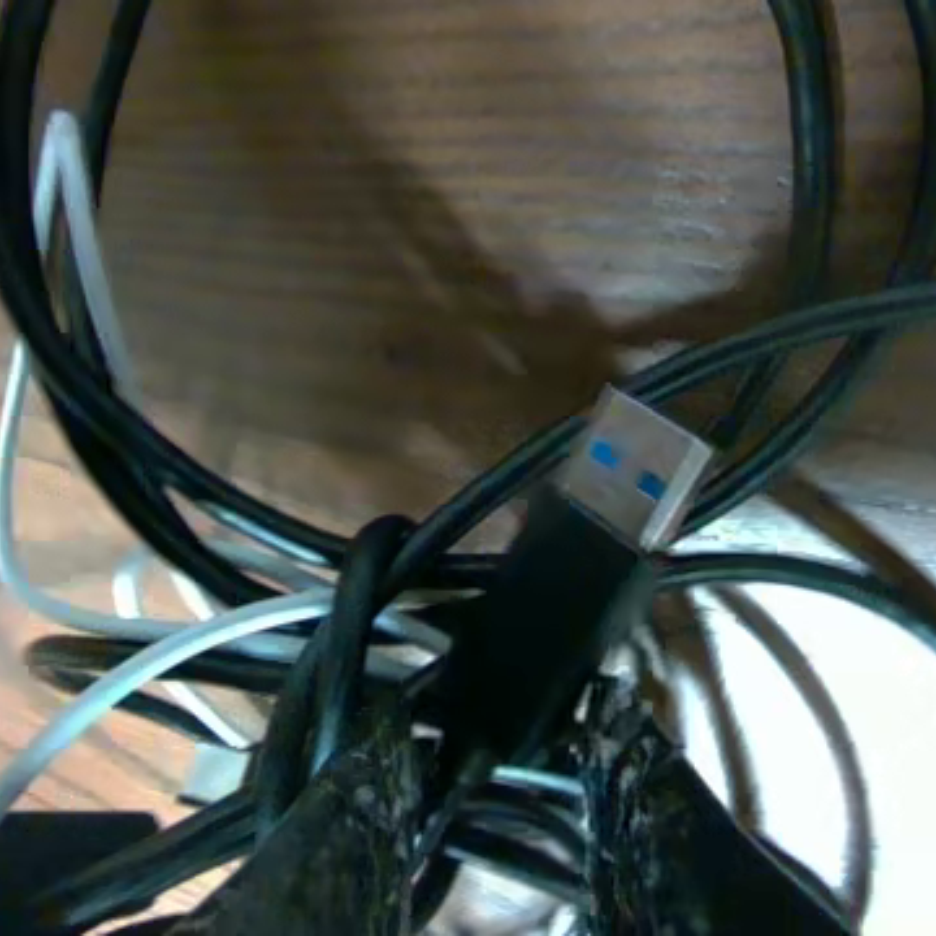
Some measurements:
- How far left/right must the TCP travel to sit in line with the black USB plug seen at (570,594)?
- 1.1 centimeters to the right to line up with the black USB plug seen at (570,594).
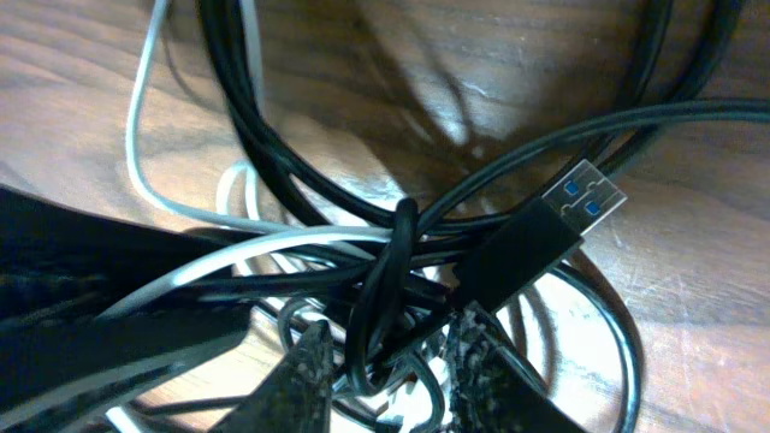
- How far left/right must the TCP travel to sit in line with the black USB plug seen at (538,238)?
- 3.6 centimeters to the right to line up with the black USB plug seen at (538,238).
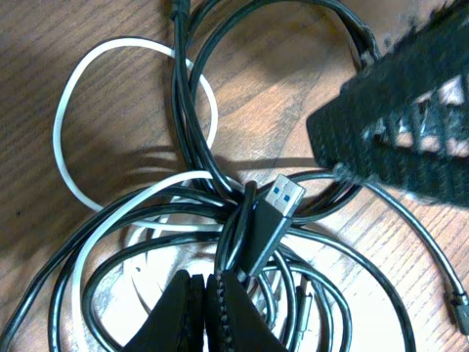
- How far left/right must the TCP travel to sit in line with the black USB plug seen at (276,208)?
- 2.9 centimeters to the right to line up with the black USB plug seen at (276,208).
